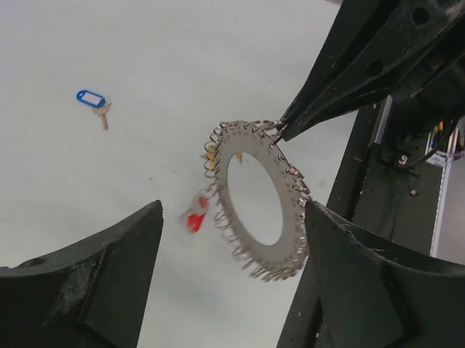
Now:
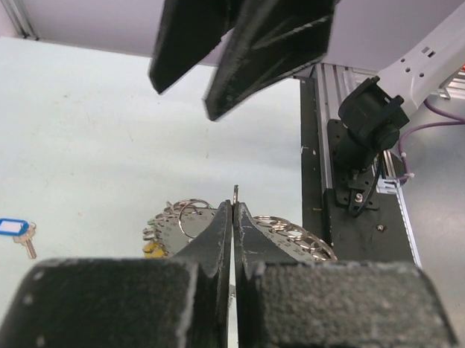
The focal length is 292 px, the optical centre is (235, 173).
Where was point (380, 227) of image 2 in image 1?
[413, 192]
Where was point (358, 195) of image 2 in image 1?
[403, 157]
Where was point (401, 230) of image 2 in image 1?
[432, 201]
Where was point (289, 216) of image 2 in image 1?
[329, 157]
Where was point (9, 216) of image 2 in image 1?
[91, 90]
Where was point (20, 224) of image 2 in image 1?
[99, 99]
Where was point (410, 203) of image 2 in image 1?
[453, 180]
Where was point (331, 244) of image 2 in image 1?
[359, 192]
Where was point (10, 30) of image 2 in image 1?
out of view
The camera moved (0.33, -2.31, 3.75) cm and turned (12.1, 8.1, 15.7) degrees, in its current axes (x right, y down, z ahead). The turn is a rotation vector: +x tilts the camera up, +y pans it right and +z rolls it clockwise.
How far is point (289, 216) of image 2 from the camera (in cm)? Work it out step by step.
Match in image 1: (329, 157)
Lens distortion: small
Without the rotation = (329, 157) rotated by (-12.1, -8.1, -15.7) degrees = (286, 199)
Disparity in y = 199 - 216 = -17 px
Pixels from centre = 199 - 173 = 26 px
Depth = (focal length · move down - pixels from centre · move ahead) / disparity = (292 · (-2.31) - 26 · 3.75) / (-17) = (-674.52 - 97.5) / (-17) = -772.02 / (-17) = 45.4 cm
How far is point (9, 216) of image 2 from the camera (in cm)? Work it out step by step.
Match in image 1: (91, 90)
Lens distortion: small
Without the rotation = (91, 90) rotated by (-12.1, -8.1, -15.7) degrees = (30, 199)
Disparity in x = 30 - 9 = 21 px
Pixels from centre = 30 - 235 = -205 px
Depth = (focal length · move right - pixels from centre · move ahead) / disparity = (292 · 0.33 - (-205) · 3.75) / 21 = (96.36 - (-768.75)) / 21 = 865.11 / 21 = 41.2 cm
